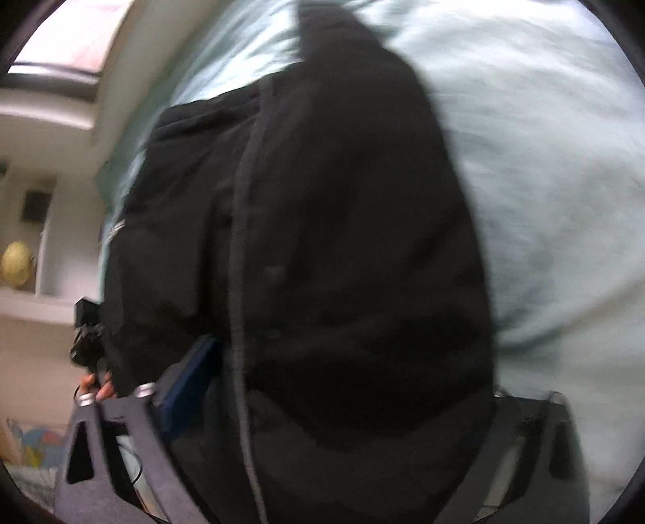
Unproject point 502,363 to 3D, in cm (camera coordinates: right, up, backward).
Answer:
(8.8, -4.8, -8.9)

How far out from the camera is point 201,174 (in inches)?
5.70

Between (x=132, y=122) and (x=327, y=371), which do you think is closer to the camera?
(x=327, y=371)

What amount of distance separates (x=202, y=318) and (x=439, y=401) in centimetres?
12.3

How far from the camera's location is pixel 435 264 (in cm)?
8.5

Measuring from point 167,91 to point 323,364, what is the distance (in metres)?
0.658

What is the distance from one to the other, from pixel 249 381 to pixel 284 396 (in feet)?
0.063

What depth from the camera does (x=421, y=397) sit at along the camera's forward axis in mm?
78

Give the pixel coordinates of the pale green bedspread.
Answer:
(544, 161)

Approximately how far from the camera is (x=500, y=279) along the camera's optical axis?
93 millimetres

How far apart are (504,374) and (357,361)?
7.9 centimetres

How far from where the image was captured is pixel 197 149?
15.2cm

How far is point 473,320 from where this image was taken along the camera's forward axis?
0.257 ft

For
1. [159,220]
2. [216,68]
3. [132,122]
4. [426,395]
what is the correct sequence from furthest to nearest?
[132,122]
[216,68]
[159,220]
[426,395]

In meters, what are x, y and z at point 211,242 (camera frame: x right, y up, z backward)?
(-0.061, 0.013, -0.128)

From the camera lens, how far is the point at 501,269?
0.093m

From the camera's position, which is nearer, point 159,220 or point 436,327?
point 436,327

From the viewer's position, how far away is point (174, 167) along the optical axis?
153mm
